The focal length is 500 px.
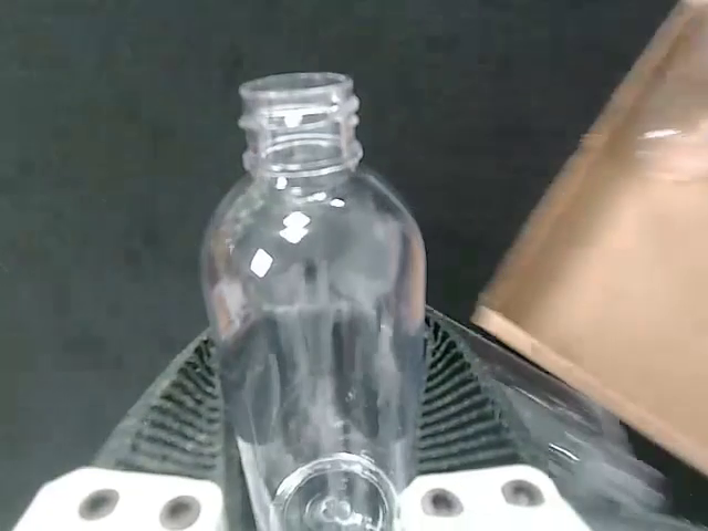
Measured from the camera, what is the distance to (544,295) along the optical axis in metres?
0.22

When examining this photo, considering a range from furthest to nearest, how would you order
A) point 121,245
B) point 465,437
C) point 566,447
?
point 121,245, point 566,447, point 465,437

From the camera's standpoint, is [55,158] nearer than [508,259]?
No

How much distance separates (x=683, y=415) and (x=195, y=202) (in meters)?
0.25

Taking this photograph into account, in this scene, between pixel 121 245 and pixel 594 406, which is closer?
pixel 594 406

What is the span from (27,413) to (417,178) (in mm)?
250

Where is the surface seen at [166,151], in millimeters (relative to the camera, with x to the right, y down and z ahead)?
(-100, -61, 280)

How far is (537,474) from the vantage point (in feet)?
0.30

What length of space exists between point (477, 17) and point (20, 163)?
0.900 ft

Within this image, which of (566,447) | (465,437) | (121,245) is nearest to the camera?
(465,437)

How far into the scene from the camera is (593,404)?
0.21 meters

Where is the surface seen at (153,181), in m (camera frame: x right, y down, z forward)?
(-0.108, -0.044, 0.279)

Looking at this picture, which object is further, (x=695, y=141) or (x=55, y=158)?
(x=55, y=158)

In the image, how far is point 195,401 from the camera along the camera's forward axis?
0.12m

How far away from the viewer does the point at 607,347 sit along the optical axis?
8.43 inches

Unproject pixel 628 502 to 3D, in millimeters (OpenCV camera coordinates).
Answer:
(113, 97, 201)

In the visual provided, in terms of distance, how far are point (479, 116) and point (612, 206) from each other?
0.238 feet

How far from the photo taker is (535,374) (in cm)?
21.5

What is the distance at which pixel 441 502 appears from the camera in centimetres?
9.1

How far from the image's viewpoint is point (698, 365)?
20.7 cm

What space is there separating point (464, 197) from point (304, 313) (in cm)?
13.6

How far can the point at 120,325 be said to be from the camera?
0.897ft

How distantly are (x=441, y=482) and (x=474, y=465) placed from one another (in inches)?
0.42
